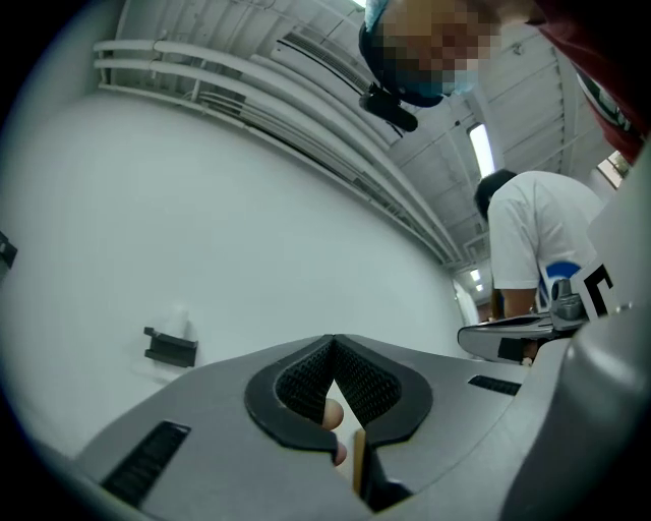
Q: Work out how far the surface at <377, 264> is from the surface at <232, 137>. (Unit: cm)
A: 160 centimeters
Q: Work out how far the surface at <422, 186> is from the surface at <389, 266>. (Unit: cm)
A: 129 centimeters
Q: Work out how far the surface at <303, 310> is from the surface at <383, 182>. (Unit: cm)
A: 143 centimeters
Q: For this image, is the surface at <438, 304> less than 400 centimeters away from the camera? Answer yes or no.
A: yes
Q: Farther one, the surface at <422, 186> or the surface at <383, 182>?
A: the surface at <422, 186>
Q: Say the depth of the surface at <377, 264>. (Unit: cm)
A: 133 centimeters
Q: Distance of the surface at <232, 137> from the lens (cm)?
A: 90 centimeters
